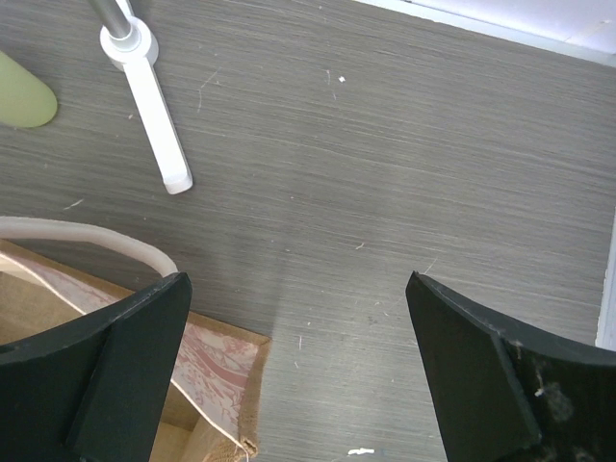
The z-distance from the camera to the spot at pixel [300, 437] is 0.447 m.
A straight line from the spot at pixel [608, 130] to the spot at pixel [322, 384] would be 0.503 m long.
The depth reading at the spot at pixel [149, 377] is 0.114 m.
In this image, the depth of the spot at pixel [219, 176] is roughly 0.454 m.
